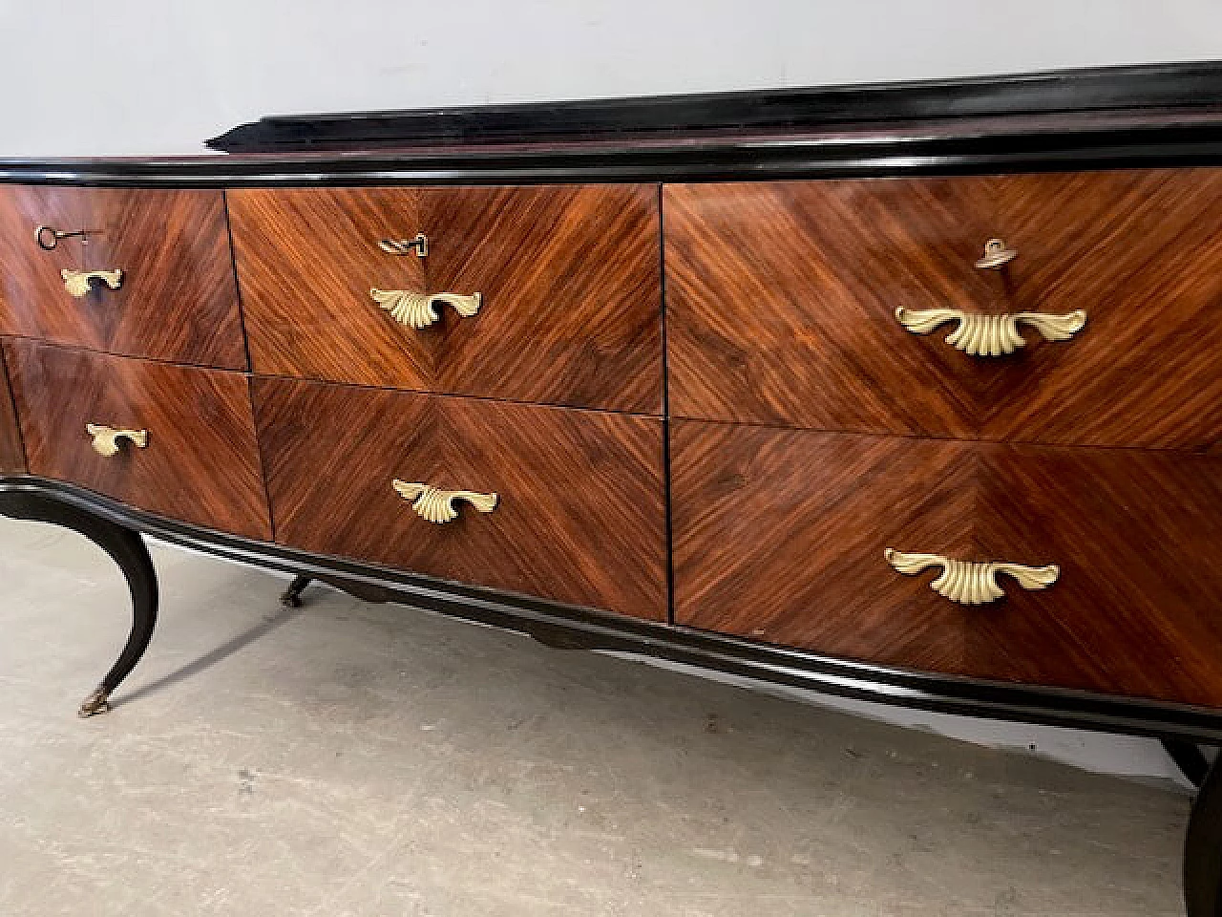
excess range of the bottom drawer at [474, 449] relative to the gold hardware at [991, 328] - 0.29 m
range to the point at [643, 757] - 2.05 m
camera depth of the point at [634, 120] - 1.93 m
the point at [118, 392] distance to camera - 1.91 m
camera-to-point at [215, 316] distance - 1.80 m
